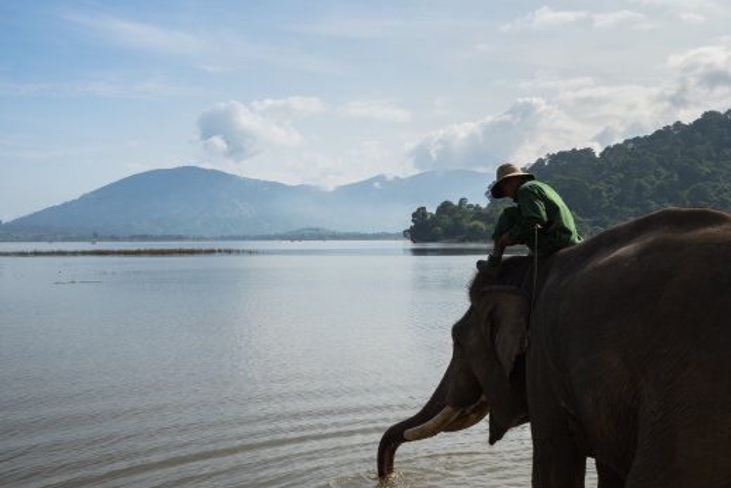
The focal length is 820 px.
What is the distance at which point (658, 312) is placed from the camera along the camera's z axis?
473 centimetres

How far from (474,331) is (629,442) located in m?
2.30

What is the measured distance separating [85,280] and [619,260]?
53.8 metres

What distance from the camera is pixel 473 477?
31.3 feet

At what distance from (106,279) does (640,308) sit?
55.1 m

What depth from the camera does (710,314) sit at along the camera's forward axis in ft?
14.5

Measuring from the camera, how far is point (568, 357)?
18.4 ft

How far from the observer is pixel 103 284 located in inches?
1976

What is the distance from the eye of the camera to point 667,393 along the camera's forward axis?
182 inches

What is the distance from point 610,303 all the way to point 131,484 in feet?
22.5

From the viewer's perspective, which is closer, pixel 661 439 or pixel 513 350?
pixel 661 439

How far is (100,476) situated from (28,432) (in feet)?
9.41

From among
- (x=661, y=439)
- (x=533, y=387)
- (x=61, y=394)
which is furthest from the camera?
(x=61, y=394)

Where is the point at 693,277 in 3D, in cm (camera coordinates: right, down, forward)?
(194, 20, 460)

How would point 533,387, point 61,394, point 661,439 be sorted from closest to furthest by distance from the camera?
point 661,439, point 533,387, point 61,394

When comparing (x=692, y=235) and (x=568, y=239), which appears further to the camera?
(x=568, y=239)

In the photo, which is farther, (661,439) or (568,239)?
(568,239)

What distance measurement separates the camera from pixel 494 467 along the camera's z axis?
32.5ft

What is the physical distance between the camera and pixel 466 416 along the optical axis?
7.79 metres

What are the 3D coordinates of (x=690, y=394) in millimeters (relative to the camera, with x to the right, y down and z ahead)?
(1864, 866, 4468)

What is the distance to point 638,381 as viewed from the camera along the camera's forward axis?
487 centimetres

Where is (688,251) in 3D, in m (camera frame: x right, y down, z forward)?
(1.97, 0.05, 4.76)

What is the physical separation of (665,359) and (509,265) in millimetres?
2547
